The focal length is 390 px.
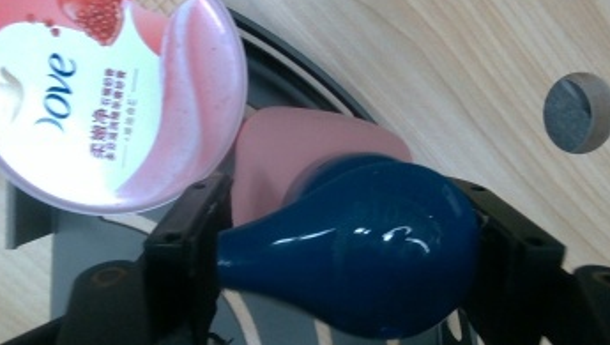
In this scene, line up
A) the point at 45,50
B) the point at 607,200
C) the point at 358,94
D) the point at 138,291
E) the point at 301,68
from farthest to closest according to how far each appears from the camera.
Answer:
the point at 607,200 → the point at 358,94 → the point at 301,68 → the point at 45,50 → the point at 138,291

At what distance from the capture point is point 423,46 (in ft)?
0.74

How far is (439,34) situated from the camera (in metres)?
0.23

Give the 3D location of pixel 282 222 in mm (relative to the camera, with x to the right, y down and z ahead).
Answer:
(-5, 10, 79)

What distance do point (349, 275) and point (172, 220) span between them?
0.122ft

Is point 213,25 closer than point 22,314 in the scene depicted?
Yes

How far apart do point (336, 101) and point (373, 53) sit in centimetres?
4.2

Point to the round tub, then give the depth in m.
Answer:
(101, 91), 0.131 m

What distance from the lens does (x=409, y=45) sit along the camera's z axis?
224mm

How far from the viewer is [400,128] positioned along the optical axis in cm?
22.4

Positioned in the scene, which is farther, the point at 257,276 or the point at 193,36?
the point at 193,36

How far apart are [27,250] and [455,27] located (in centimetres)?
26.6

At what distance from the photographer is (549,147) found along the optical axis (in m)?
0.24

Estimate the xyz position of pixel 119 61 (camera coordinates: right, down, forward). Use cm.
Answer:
(-6.4, -3.8, 13.1)

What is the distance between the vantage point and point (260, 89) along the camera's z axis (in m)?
0.21

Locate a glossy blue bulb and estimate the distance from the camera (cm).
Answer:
(358, 259), 7.5 cm

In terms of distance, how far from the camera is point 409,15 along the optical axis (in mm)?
224

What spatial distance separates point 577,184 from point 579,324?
219 millimetres

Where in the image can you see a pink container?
(310, 156)

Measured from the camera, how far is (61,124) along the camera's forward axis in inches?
5.09
